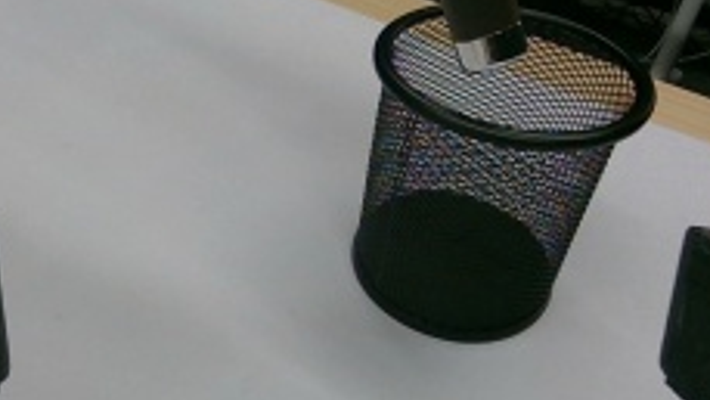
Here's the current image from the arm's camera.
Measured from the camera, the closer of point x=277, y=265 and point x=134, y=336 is point x=134, y=336.
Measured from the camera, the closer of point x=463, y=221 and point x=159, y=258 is point x=463, y=221.
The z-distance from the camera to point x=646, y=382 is 10 inches.
